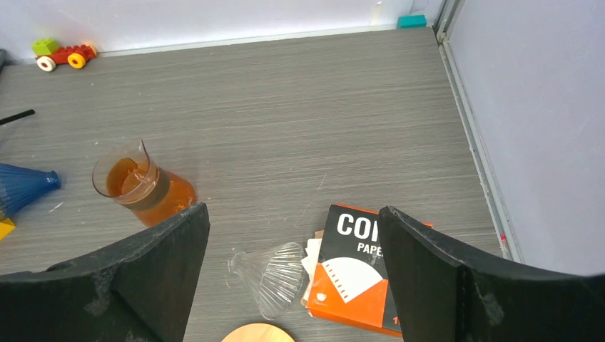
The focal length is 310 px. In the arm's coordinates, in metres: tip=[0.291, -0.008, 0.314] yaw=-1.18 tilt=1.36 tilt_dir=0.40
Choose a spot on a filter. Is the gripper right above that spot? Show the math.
Filter: pixel (270, 270)
Where the gripper would land: (312, 284)
Offset right in the image ≈ -0.060 m
Offset up in the image ≈ 0.028 m
Image right, in the arm's axes = (cos(yaw), sin(yaw)) = (cos(-1.18), sin(-1.18)) = (0.381, -0.925)
Image up, in the arm's axes = (-sin(yaw), cos(yaw)) = (0.925, 0.381)
Move = offset right × image right + offset up × image up = -0.060 × (0.381, -0.925) + 0.028 × (0.925, 0.381) = (0.003, 0.066) m
New position = tip + move = (0.291, -0.008) + (0.003, 0.066) = (0.294, 0.058) m
Distance to move = √(0.003² + 0.066²) = 0.066 m
Lined up (within 0.02 m)? 0.066 ≥ 0.02, so no
